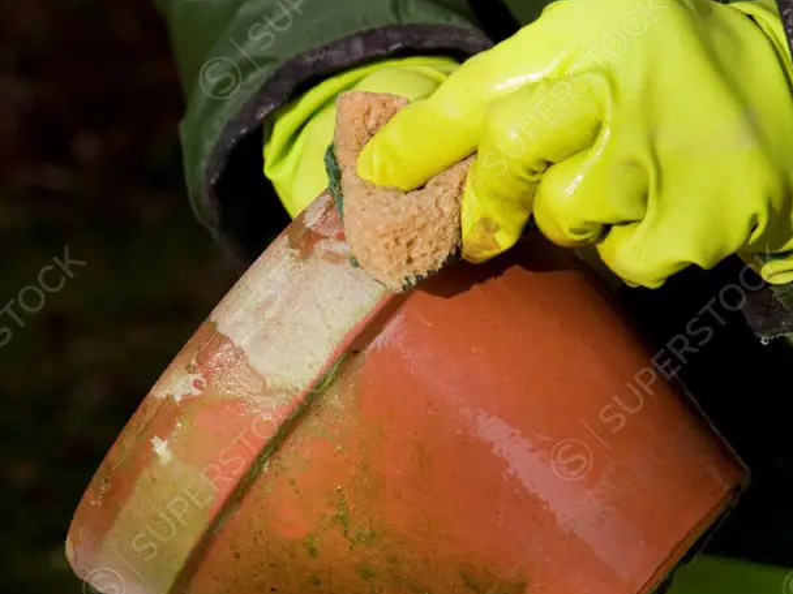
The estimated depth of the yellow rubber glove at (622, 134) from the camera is 0.554 m.
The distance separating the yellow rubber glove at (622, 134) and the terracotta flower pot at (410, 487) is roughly 0.119 m.
